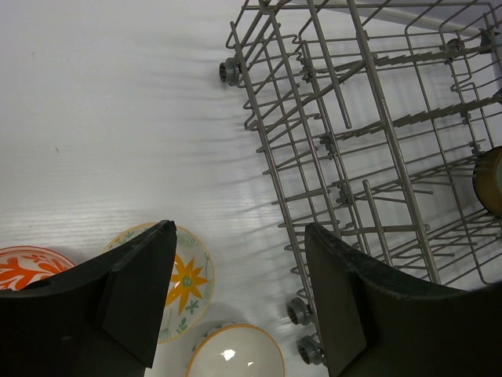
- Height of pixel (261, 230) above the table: 0.0 cm
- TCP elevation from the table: 24.3 cm
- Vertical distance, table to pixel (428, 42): 1.8 cm
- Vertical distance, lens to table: 38.6 cm
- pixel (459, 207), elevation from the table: 2.3 cm
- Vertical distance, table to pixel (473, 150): 2.3 cm
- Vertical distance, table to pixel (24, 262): 3.0 cm
